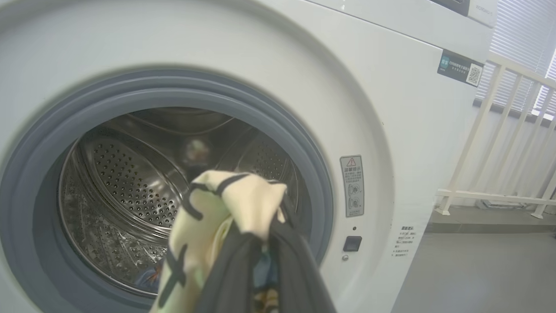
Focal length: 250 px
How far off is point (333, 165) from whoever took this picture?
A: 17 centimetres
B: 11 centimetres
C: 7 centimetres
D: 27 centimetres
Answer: D
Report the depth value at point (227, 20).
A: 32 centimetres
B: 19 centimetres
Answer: B
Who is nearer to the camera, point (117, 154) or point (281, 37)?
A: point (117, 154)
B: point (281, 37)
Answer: B
